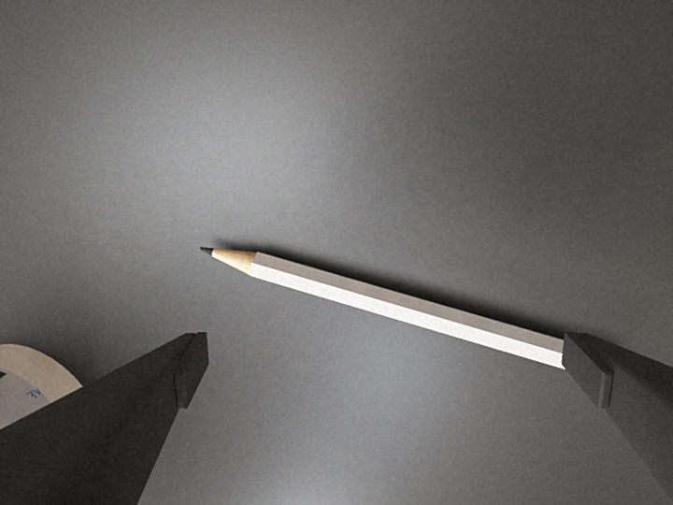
How much farther away does the point at (x=180, y=128) sit than the point at (x=537, y=165) in mm? Tell me briefly.

Estimated 24 mm.

Is the pencil at (x=396, y=305) more distant from the camera than 340 mm?

no

how about the point at (x=570, y=279), is it farther than 300 mm from the camera

no

Checking: how far is the point at (x=180, y=64) from my camera right now in mm? Tell me briefly.

Its depth is about 166 mm.

What distance is the point at (x=478, y=370) from the camera at in mm? Tell me briefly.

I'd say 178 mm.

Based on this photo, what's the distance between the point at (x=537, y=165) and the pencil at (x=396, y=305) in mm? Tell me briefly.

approx 56 mm

